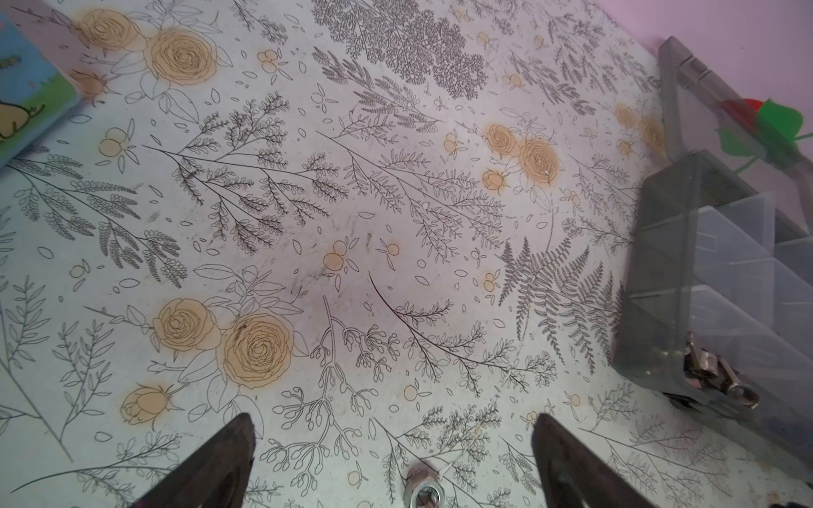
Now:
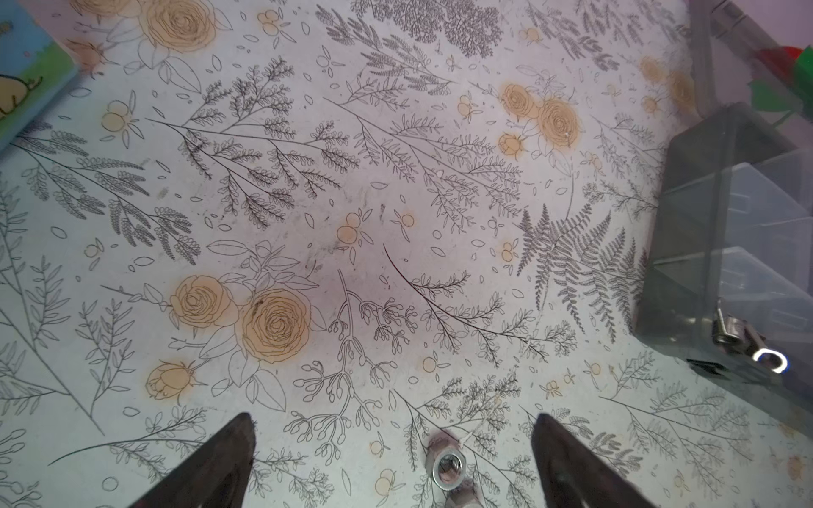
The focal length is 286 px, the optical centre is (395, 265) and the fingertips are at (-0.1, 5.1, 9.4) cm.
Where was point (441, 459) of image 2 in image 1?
[420, 491]
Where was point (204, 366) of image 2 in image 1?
[183, 390]
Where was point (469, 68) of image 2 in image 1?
[456, 109]
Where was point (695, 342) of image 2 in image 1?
[668, 375]
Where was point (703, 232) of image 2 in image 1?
[675, 268]
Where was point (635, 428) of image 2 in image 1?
[615, 461]
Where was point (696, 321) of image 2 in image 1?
[669, 355]
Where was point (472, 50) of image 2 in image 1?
[458, 92]
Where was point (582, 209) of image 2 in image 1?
[561, 243]
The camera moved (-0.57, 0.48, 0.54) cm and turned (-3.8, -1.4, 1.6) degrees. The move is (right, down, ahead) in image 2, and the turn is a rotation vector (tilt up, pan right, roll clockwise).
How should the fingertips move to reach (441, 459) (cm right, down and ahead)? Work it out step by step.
Match in image 1: (420, 491)
Lens distortion: small
With the camera's turn undone = (420, 491) rotated by (3.8, 1.4, -1.6) degrees = (431, 461)
Shift in x = 431 − 441 = -10 px
Pixels from centre = 431 − 395 = 36 px
Depth = (focal length × move right − pixels from centre × move ahead) / shift = (286 × (-0.57) − 36 × 0.54) / (-10) = (-163.02 − 19.44) / (-10) = -182.46 / (-10) = 18.2 cm
Right of the camera ≈ 3.0 cm
Down from the camera ≈ 11.5 cm
Offset = (right, down, depth) − fingertips = (3.0, 11.5, 18.2) − (-0.1, 5.1, 9.4) = (3.1, 6.4, 8.8) cm
Is that point where the fingertips would close? no
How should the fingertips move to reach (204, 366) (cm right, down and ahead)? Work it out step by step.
Match in image 1: (183, 390)
Lens distortion: small
With the camera's turn undone = (183, 390) rotated by (3.8, 1.4, -1.6) degrees = (202, 372)
Shift in y = 372 − 366 = 6 px, too small to triangulate
Depth by eye ≈ 15.4 cm
Right of the camera ≈ -10.3 cm
Down from the camera ≈ 5.0 cm
Offset = (right, down, depth) − fingertips = (-10.3, 5.0, 15.4) − (-0.1, 5.1, 9.4) = (-10.2, -0.1, 6.0) cm
Is that point where the fingertips would close? no
